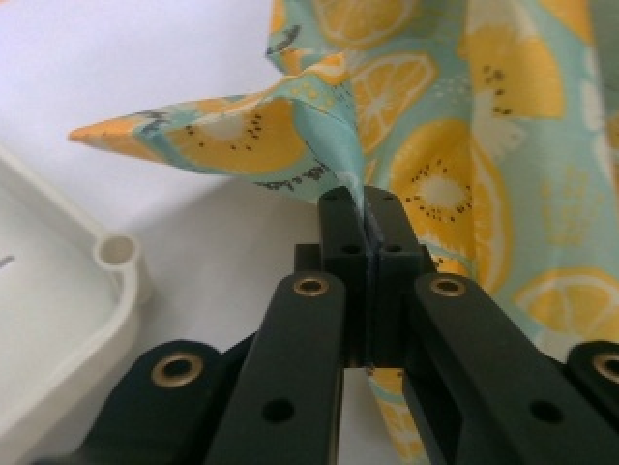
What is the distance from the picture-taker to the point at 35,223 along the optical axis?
198 mm

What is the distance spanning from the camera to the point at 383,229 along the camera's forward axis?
94mm

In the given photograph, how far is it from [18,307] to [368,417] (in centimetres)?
15.6

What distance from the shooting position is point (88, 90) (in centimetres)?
24.7

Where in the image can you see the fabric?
[459, 146]

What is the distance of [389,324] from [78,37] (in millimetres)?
281

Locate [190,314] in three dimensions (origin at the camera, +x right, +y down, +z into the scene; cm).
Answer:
(-5.4, 3.7, 19.2)

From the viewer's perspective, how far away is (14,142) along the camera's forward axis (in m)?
0.221

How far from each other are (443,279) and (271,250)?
144mm

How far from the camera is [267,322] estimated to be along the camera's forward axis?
6.9 cm

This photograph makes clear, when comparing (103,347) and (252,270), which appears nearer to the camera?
(103,347)

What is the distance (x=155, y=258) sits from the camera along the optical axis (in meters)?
0.203

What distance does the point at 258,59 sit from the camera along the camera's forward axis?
0.288 meters

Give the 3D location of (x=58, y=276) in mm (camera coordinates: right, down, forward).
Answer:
(-110, 19, 187)

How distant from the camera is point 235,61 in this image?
0.925ft

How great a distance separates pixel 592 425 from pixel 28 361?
0.625 feet

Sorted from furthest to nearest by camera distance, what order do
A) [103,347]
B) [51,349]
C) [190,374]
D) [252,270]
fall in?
[252,270]
[51,349]
[103,347]
[190,374]

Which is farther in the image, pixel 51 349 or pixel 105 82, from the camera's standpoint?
pixel 105 82
